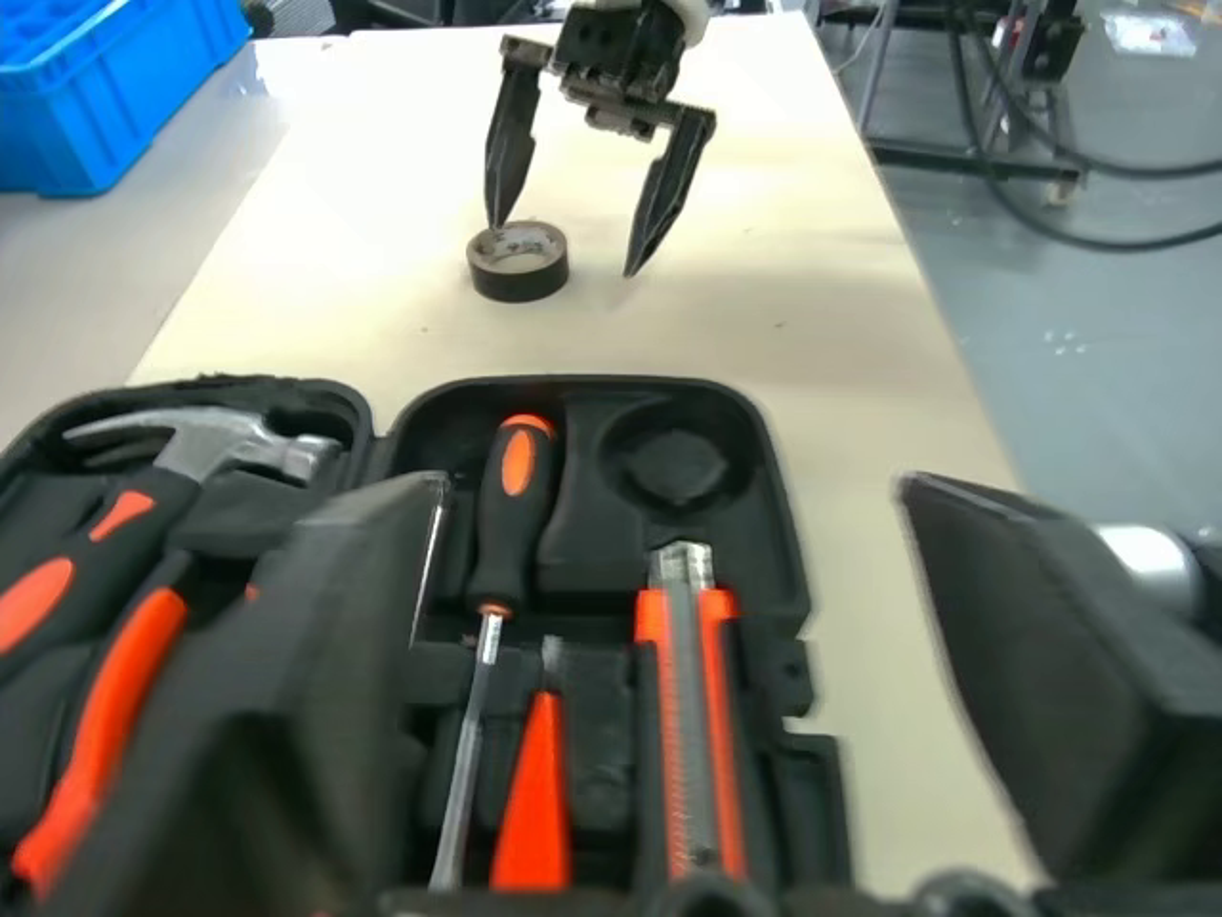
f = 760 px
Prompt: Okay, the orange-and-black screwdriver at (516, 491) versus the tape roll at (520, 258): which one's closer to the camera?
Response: The orange-and-black screwdriver.

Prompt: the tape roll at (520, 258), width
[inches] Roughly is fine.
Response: 2 in.

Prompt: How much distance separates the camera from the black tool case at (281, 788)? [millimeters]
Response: 66 mm.

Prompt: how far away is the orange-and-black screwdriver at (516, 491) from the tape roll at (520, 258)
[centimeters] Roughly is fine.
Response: 17 cm.

